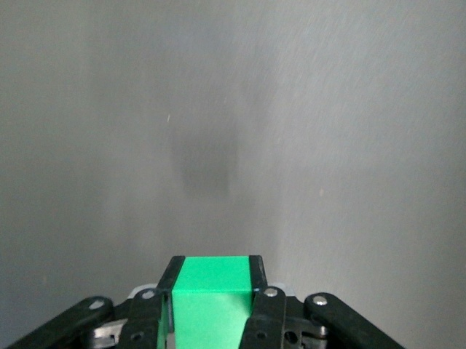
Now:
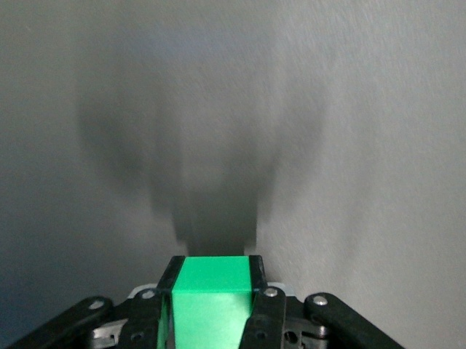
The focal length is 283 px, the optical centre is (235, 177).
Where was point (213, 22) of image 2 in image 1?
hidden
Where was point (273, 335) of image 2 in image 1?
on the gripper
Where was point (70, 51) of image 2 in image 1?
hidden
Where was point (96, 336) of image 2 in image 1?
on the gripper
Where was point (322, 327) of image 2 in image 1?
on the gripper
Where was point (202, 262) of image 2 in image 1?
moved
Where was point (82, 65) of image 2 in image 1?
hidden
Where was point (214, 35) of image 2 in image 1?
hidden
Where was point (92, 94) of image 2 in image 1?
hidden
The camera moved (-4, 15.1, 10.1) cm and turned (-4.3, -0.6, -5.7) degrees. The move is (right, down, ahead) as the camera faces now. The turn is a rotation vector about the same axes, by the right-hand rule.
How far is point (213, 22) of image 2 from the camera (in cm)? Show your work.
Same point in image 1: hidden, so can't triangulate
Depth by eye ≈ 15.1 cm
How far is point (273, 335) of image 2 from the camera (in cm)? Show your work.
Same point in image 1: it moves with the camera, so can't triangulate
Depth by eye ≈ 8.5 cm
